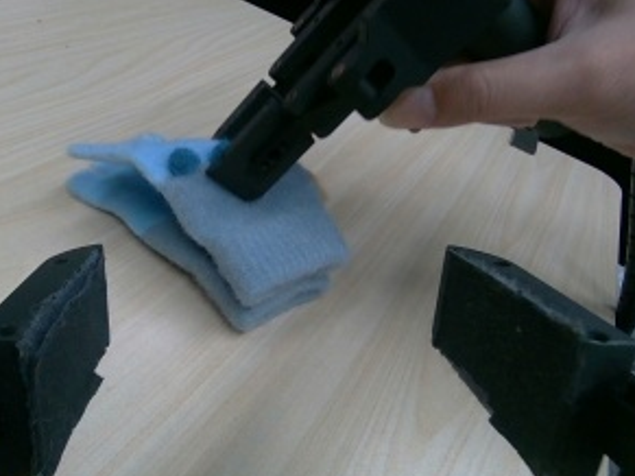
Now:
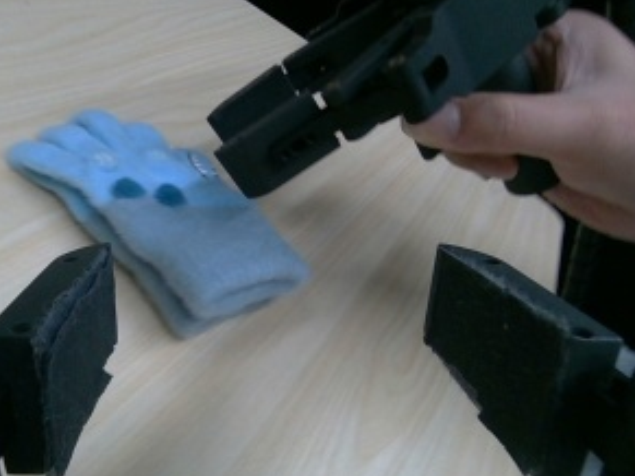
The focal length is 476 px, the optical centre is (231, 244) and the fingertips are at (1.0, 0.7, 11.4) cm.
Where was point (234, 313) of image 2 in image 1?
[287, 305]
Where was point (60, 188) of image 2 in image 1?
[117, 203]
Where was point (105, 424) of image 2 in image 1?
[164, 427]
